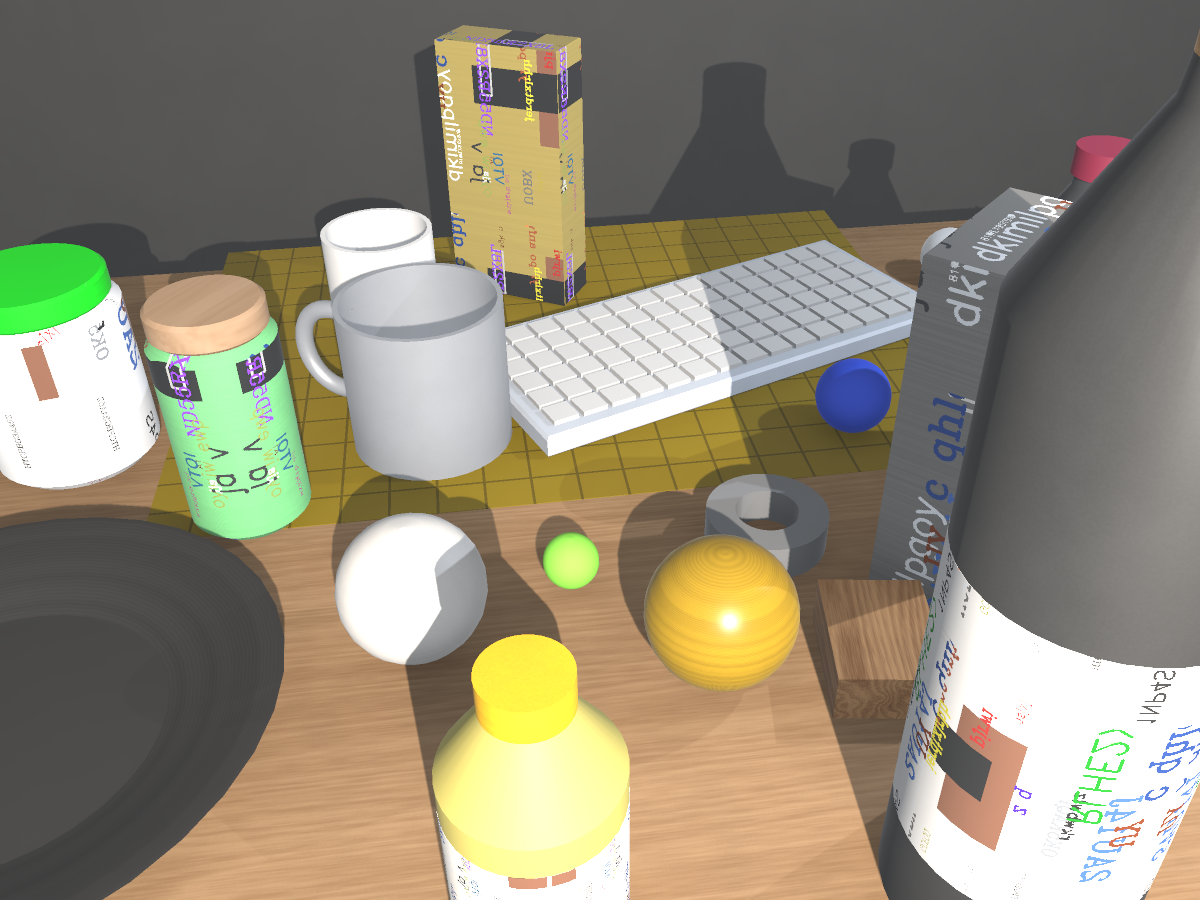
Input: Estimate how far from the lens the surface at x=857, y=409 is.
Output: 24.3 inches or so.
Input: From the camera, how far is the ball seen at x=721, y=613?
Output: I'd say 17.4 inches.
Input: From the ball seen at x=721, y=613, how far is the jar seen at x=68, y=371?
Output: approx 14.2 inches
